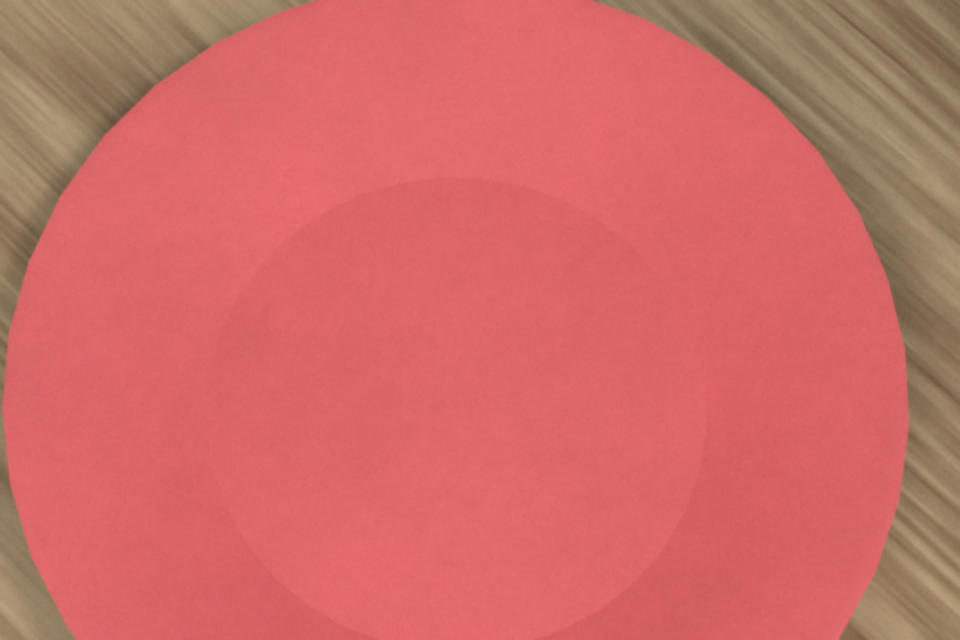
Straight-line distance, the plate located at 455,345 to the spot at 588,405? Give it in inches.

1.4 in.

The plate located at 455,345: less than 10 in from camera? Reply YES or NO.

NO.

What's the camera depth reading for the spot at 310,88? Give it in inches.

23.1 in.

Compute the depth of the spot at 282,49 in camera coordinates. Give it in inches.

23.0 in.

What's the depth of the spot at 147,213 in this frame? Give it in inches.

22.6 in.

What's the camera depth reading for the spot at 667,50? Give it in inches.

23.0 in.

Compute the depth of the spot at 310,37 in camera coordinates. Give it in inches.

23.1 in.

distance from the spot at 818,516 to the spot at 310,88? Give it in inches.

6.3 in.

